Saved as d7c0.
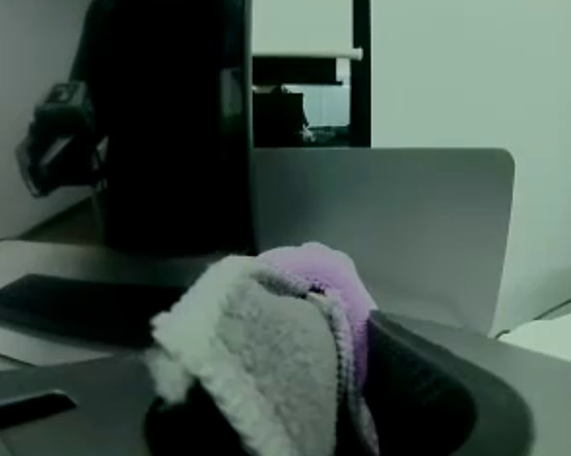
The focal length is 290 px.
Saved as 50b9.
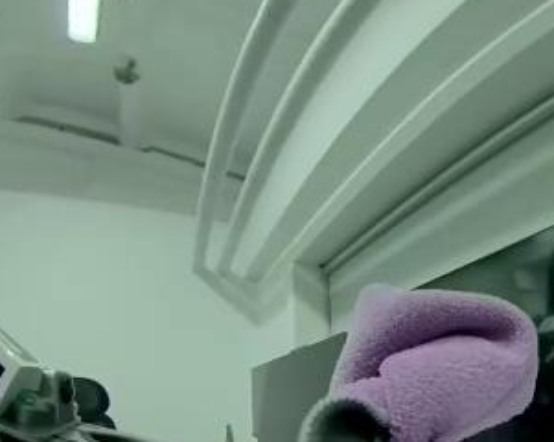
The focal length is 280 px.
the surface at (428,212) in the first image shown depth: 26.4 centimeters
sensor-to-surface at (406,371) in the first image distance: 8.6 centimeters
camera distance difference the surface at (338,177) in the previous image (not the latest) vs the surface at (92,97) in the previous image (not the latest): 12.4 centimeters
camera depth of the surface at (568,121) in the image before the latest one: 46.3 centimeters
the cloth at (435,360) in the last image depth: 7.7 centimeters
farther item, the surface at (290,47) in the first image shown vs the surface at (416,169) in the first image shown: the surface at (290,47) in the first image shown
